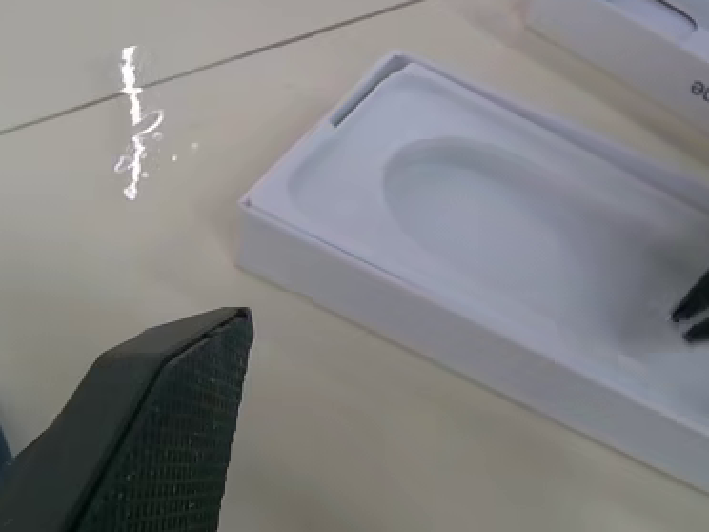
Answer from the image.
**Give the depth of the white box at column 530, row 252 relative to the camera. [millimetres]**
208 millimetres.

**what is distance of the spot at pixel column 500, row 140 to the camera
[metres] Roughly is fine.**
That's 0.23 metres.

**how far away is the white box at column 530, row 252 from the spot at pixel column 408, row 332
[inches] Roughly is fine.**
Approximately 2 inches.

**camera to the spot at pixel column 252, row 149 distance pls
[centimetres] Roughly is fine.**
22 centimetres, roughly.

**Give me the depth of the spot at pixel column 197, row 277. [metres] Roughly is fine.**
Estimated at 0.18 metres.

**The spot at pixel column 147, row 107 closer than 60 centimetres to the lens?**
Yes

